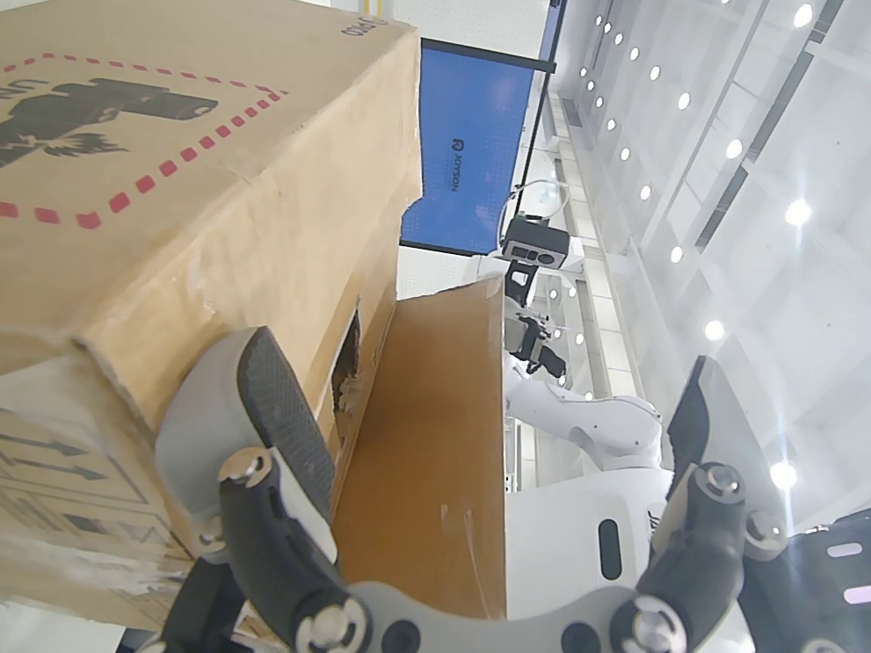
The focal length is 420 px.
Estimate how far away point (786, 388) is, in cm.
451.2
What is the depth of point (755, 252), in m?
4.827
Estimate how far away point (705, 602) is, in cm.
6.3
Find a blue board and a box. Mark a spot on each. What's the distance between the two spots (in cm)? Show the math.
Blue board: at (473, 101), depth ~ 280.2 cm
Box: at (180, 165), depth ~ 9.5 cm
Offset in the image plane ~ 160.8 cm
Depth offset = 280.2 - 9.5 = 270.7 cm
Total distance = sqrt(offset in the image plane**2 + depth offset**2) = sqrt(160.8**2 + 270.7**2) = 314.9 cm
